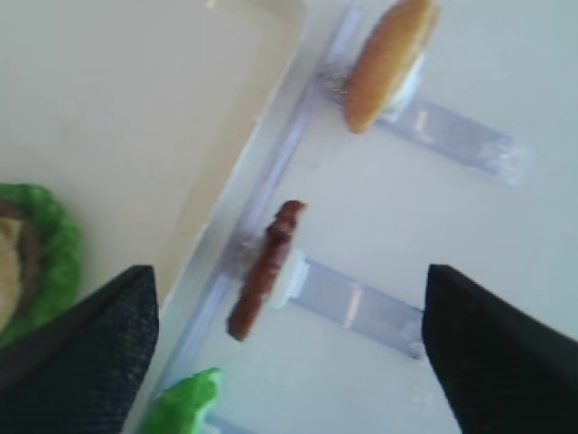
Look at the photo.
### Any idea how far the spot at (442, 281) is from the spot at (399, 246)?
A. 160 millimeters
B. 231 millimeters
C. 111 millimeters
B. 231 millimeters

### Checking: how far is the spot at (420, 183) from my camera right now?
A. 142 millimeters
B. 339 millimeters
C. 220 millimeters
B. 339 millimeters

### Can you tell how far the spot at (84, 203) is from the camera?
A. 1162 millimeters
B. 2183 millimeters
C. 329 millimeters
D. 618 millimeters
C. 329 millimeters

### From this vantage point, how far off is the spot at (45, 200)?
A. 80 millimeters
B. 157 millimeters
C. 309 millimeters
C. 309 millimeters

### What's the spatial distance between the spot at (354, 264) and the spot at (488, 108)?
A. 84 millimeters
B. 161 millimeters
C. 308 millimeters
D. 44 millimeters
B. 161 millimeters

